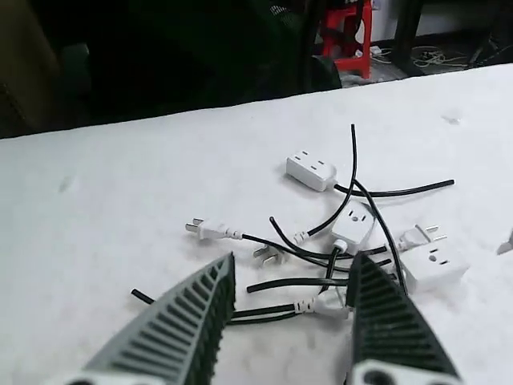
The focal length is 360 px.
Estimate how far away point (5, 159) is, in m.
0.434
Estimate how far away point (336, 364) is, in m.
0.243
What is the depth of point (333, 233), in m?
0.302
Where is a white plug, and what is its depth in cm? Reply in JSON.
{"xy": [353, 226], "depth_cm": 30.5}
